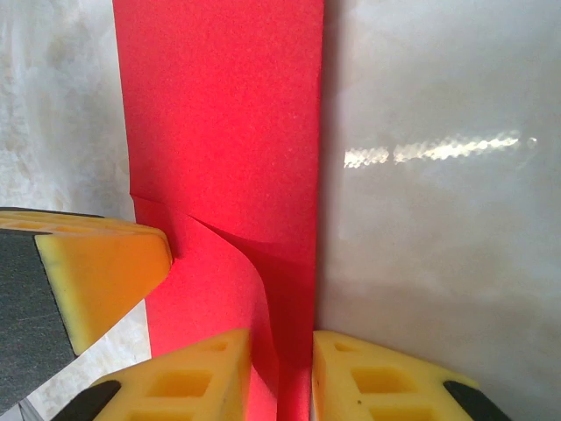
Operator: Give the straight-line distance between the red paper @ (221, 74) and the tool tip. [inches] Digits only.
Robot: 2.9
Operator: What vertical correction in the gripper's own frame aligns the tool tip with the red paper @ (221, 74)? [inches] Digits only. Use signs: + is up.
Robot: 2.6
